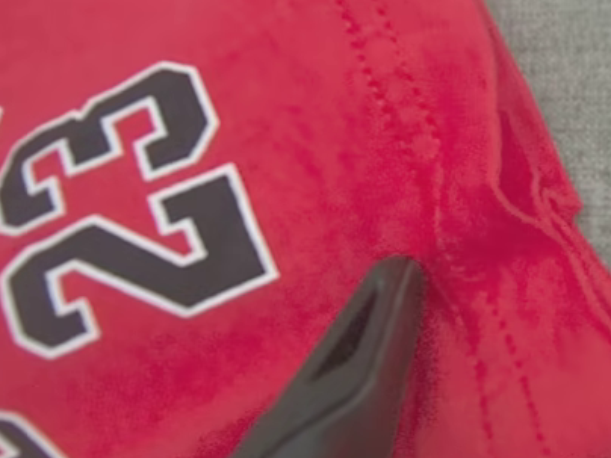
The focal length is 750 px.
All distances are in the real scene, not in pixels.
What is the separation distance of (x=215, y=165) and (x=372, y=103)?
2.3cm

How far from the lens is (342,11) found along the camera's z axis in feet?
0.377

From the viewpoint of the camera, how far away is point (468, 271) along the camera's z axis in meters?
0.096

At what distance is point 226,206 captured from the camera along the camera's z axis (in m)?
0.109

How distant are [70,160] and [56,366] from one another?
2.9 cm

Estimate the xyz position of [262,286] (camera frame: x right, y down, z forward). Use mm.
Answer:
(-5, 7, 104)

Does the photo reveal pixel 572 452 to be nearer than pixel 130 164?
Yes

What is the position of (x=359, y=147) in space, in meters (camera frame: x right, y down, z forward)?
(0.007, -0.011, 0.106)

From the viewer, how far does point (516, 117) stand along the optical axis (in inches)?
4.04

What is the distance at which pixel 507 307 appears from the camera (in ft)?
0.301

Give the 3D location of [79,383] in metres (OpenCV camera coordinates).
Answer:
(-0.026, 0.019, 0.105)

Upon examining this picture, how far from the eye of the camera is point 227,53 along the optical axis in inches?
4.65

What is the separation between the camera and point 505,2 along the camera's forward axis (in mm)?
123

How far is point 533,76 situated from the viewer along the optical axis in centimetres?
11.4

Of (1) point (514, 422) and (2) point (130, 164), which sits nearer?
(1) point (514, 422)

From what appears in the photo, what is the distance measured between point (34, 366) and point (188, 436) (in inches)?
0.86

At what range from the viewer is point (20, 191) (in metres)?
0.120

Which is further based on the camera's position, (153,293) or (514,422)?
(153,293)

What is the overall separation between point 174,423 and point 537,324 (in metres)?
0.045
